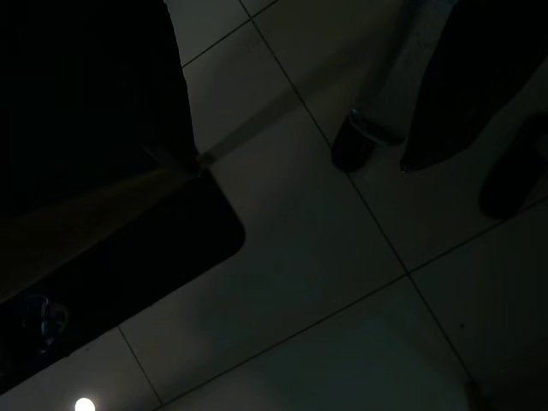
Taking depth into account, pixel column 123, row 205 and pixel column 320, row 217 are 38.6cm apart.
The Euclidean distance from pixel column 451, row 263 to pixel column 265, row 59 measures 52.0cm.
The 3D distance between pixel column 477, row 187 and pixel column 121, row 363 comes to 81.0cm.
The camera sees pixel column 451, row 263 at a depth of 62.0cm.
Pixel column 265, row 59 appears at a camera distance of 65.0cm.
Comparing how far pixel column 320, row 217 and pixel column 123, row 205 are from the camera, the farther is pixel column 320, row 217.
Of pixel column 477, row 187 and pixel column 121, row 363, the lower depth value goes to pixel column 477, row 187.
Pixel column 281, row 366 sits 69.0cm from the camera.
